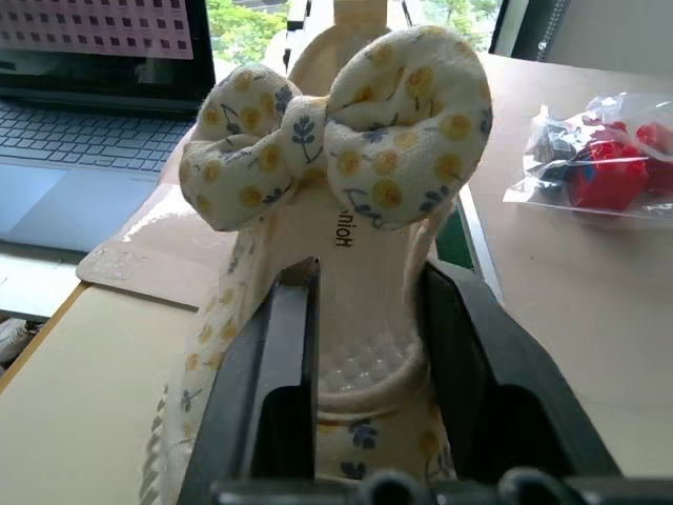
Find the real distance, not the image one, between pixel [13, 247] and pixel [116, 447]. Roughly 23.4 centimeters.
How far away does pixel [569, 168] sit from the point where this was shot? Maybe 28.3 centimeters.
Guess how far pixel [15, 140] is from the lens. Roughly 43.0 centimeters from the viewpoint.
